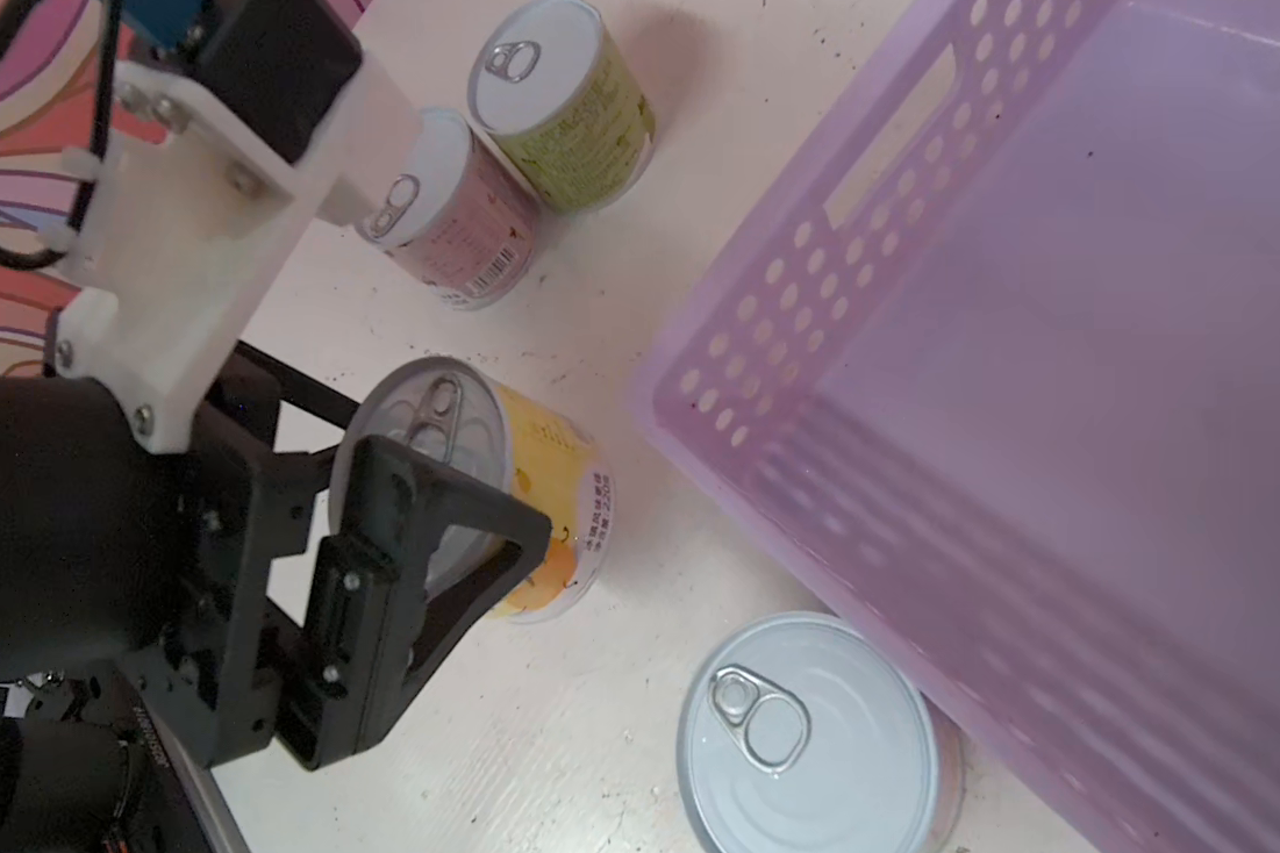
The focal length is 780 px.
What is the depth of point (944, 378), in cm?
30.0
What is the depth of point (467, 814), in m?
0.332
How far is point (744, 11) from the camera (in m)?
0.411
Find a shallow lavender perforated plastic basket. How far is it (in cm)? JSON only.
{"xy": [787, 255], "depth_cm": 26.8}
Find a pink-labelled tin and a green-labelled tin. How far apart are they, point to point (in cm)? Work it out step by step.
Pink-labelled tin: at (808, 760), depth ~ 22.1 cm
Green-labelled tin: at (572, 98), depth ~ 35.8 cm
Difference across the image ~ 24.8 cm
Depth difference = 35.8 - 22.1 = 13.7 cm
Straight-line distance = sqrt(difference across the image**2 + depth difference**2) = sqrt(24.8**2 + 13.7**2) = 28.3 cm
